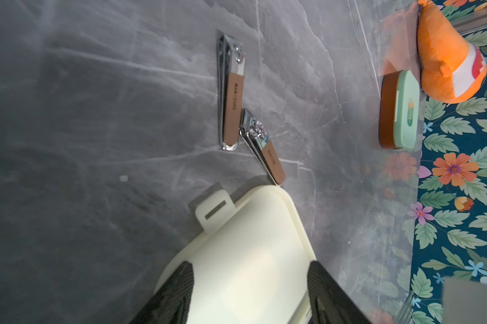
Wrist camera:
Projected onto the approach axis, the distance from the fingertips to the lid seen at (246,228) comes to 3cm.
